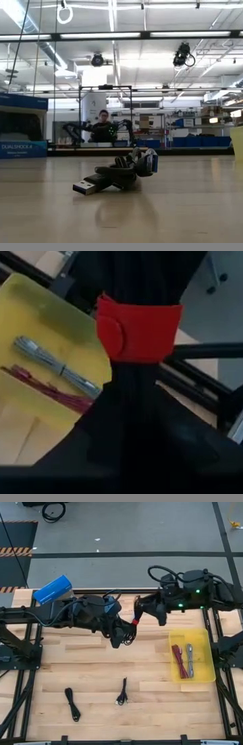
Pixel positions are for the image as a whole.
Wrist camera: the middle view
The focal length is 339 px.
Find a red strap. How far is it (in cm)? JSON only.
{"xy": [139, 329], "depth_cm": 8.7}
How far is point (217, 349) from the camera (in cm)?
58.9
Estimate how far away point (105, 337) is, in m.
0.09
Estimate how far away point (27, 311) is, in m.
0.60
